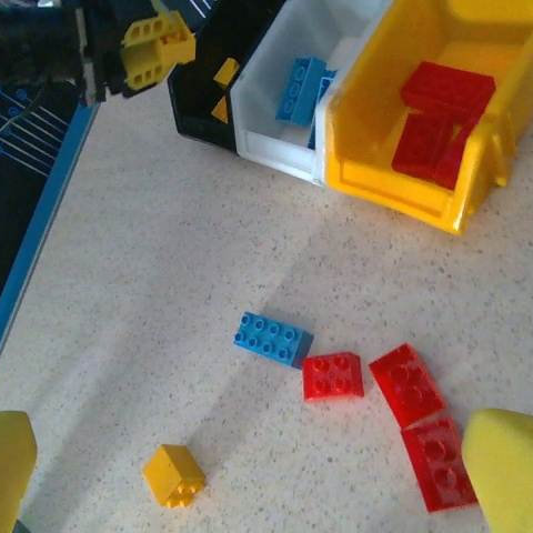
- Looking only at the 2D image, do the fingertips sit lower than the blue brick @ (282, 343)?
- yes
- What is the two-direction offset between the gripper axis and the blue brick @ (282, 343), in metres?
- 0.031 m right, then 0.138 m down
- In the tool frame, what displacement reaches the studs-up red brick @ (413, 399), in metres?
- 0.109 m right, then 0.126 m down, then 0.146 m forward
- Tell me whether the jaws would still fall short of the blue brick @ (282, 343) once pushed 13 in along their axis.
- no
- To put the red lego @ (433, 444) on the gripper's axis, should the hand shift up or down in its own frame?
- down
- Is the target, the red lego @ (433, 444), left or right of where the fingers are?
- right
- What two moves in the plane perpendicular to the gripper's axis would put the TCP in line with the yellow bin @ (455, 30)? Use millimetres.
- 176 mm right, then 93 mm up
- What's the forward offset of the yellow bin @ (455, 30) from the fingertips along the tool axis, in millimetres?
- 344 mm
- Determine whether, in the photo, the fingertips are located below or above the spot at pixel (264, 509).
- above
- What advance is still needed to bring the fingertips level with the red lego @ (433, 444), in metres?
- 0.122 m
